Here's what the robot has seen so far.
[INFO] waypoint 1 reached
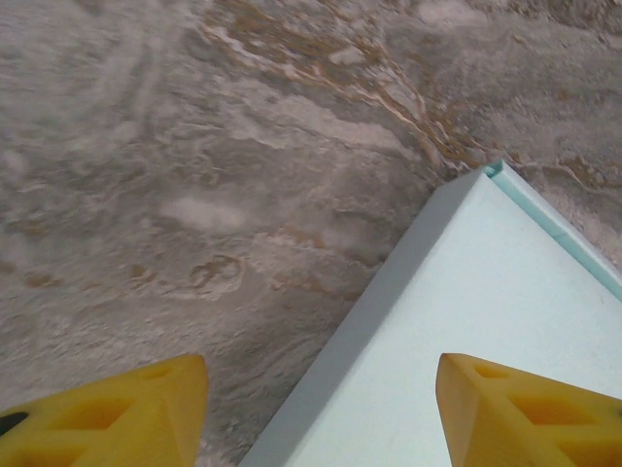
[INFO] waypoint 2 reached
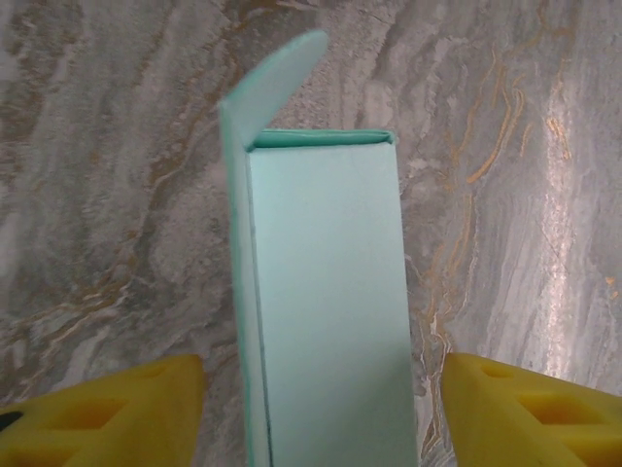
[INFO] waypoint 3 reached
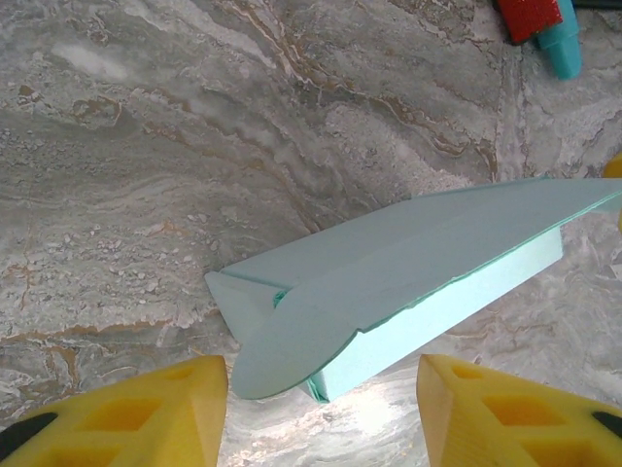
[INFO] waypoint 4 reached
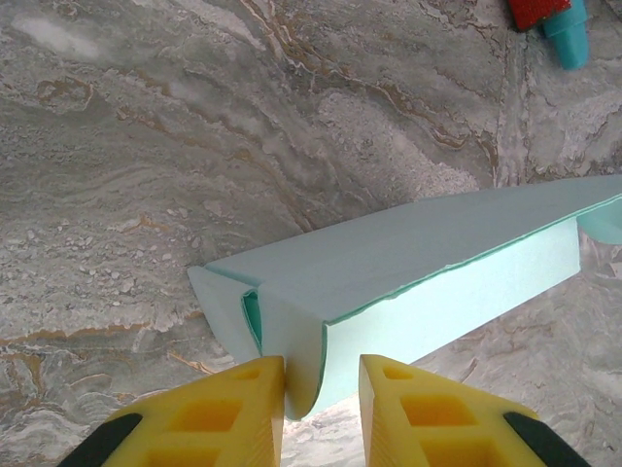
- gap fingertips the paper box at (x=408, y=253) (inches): 1.9
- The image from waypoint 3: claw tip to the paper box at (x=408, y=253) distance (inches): 2.3
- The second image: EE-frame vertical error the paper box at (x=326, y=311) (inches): 0.4 up
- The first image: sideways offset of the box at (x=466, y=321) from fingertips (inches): 2.0 right
